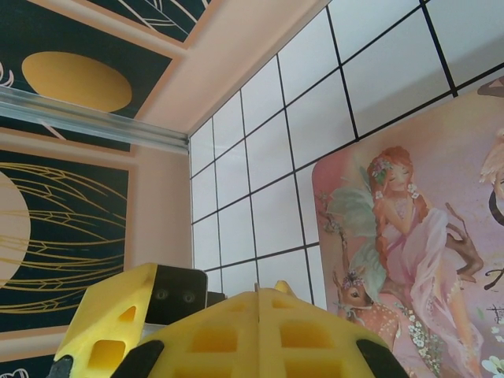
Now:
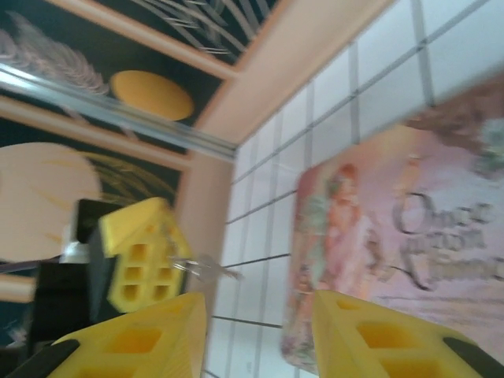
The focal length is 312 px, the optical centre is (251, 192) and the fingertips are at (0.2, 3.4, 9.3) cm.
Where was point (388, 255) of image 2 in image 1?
[488, 256]
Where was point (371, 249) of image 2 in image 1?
[456, 249]
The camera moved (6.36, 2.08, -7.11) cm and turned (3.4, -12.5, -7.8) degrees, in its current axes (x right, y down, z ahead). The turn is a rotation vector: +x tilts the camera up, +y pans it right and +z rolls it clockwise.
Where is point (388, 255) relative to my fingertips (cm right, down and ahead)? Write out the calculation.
Same point in image 1: (488, 256)
Lens distortion: small
Corrected for the turn = (488, 256) rotated by (-3.4, 12.5, 7.8) degrees = (609, 338)
Parallax in x = 609 - 388 = 221 px
Pixels from centre = 609 - 251 = 358 px
Depth = (focal length * move right - pixels from centre * move ahead) / parallax = (312 * 6.36 - 358 * (-7.11)) / 221 = (1984.32 - (-2545.38)) / 221 = 4529.7 / 221 = 20.5 cm
Right of the camera = (x - centre x) * depth / focal length = (388 - 251) * 20.5 / 312 = 9.0 cm
Down from the camera = (y - centre y) * depth / focal length = (255 - 192) * 20.5 / 312 = 4.1 cm
Offset = (right, down, depth) - fingertips = (9.0, 4.1, 20.5) - (0.2, 3.4, 9.3) = (8.8, 0.7, 11.2) cm
Would the fingertips close on that exact spot? no
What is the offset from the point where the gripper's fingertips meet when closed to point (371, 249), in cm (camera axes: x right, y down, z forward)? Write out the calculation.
Same point in image 1: (456, 249)
Lens distortion: small
Corrected for the turn = (456, 249) rotated by (-3.4, 12.5, 7.8) degrees = (563, 320)
Parallax in x = 563 - 371 = 192 px
Pixels from centre = 563 - 251 = 312 px
Depth = (focal length * move right - pixels from centre * move ahead) / parallax = (312 * 6.36 - 312 * (-7.11)) / 192 = (1984.32 - (-2218.32)) / 192 = 4202.64 / 192 = 21.9 cm
Right of the camera = (x - centre x) * depth / focal length = (371 - 251) * 21.9 / 312 = 8.4 cm
Down from the camera = (y - centre y) * depth / focal length = (249 - 192) * 21.9 / 312 = 4.0 cm
Offset = (right, down, depth) - fingertips = (8.4, 4.0, 21.9) - (0.2, 3.4, 9.3) = (8.2, 0.6, 12.6) cm
Would the fingertips close on that exact spot? no
